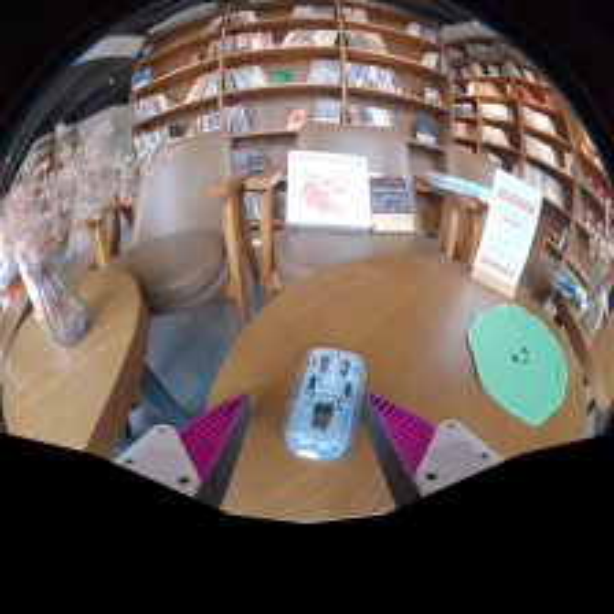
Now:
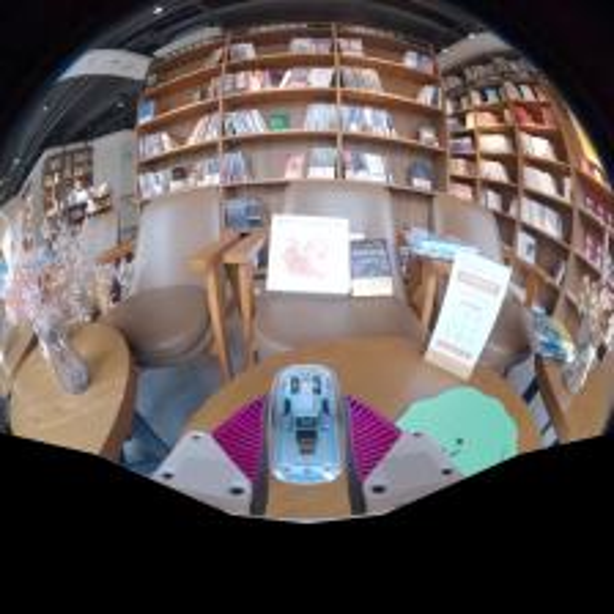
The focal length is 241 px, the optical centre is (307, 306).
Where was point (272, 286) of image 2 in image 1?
[292, 219]
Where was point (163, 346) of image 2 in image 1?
[176, 285]
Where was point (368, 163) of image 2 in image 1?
[374, 116]
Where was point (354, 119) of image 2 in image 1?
[360, 75]
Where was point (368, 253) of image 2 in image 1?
[387, 190]
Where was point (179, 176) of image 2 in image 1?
[176, 134]
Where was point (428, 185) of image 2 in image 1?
[433, 140]
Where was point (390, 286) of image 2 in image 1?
[410, 223]
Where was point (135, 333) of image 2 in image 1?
[143, 275]
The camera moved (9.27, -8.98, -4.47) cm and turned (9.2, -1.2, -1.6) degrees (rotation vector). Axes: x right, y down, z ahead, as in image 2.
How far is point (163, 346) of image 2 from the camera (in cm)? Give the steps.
In image 1: (176, 285)
Lens distortion: too large to triangulate
Depth by eye ≈ 60.1 cm
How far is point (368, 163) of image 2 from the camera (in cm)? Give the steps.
In image 1: (374, 116)
Lens distortion: too large to triangulate
Depth by eye ≈ 149.8 cm
